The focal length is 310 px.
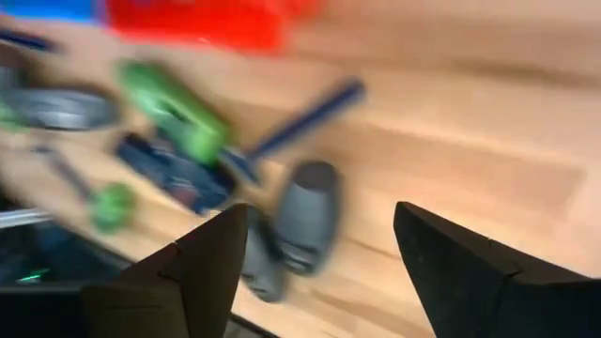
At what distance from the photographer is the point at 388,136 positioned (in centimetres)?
16.9

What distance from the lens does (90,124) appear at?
277 millimetres

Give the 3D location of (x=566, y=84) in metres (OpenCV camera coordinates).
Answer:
(0.109, -0.034, 0.123)

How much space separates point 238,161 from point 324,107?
8.0 centimetres

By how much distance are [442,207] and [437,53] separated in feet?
0.278

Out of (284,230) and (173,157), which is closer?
(284,230)

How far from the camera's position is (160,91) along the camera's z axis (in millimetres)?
208

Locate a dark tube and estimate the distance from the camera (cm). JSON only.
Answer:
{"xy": [174, 174], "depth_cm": 25.9}

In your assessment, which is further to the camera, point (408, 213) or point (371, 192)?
point (371, 192)

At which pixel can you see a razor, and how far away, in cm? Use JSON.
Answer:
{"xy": [300, 118], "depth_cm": 18.6}

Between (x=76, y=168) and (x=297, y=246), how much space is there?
0.301 metres

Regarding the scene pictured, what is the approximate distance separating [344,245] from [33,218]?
561 millimetres

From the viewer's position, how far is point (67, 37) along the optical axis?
250 millimetres

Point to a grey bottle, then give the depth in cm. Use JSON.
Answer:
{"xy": [305, 221], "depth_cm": 19.6}

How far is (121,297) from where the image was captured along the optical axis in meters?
0.041

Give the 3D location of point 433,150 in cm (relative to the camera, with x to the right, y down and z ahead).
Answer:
(7.1, -0.9, 16.2)

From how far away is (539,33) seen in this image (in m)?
0.120

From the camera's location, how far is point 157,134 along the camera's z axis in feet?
0.834

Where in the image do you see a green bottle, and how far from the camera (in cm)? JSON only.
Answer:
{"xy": [178, 118], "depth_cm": 21.3}

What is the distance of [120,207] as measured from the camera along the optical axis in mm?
352

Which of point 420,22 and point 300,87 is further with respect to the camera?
point 300,87
